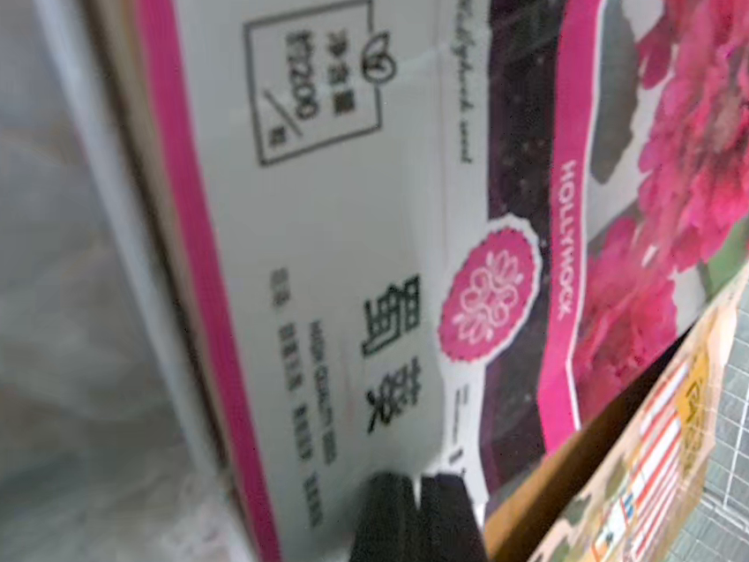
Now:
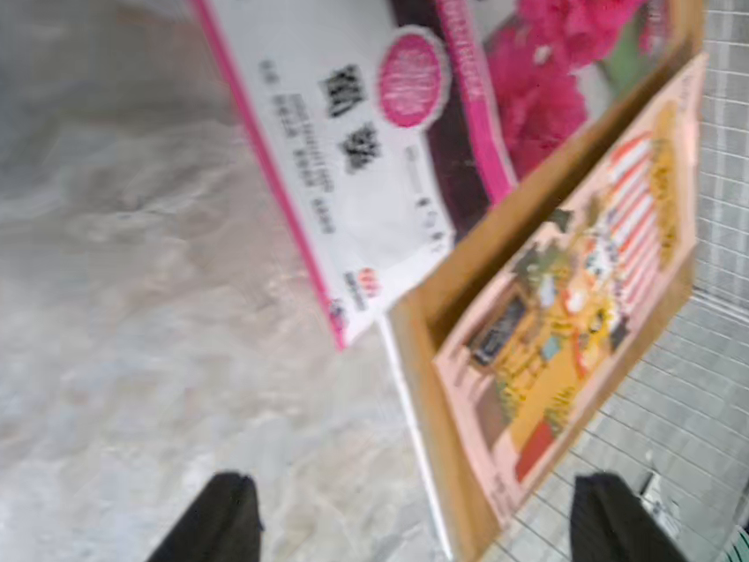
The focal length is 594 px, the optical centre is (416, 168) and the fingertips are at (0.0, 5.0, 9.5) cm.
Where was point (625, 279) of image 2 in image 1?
[639, 528]
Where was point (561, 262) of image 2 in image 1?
[568, 560]
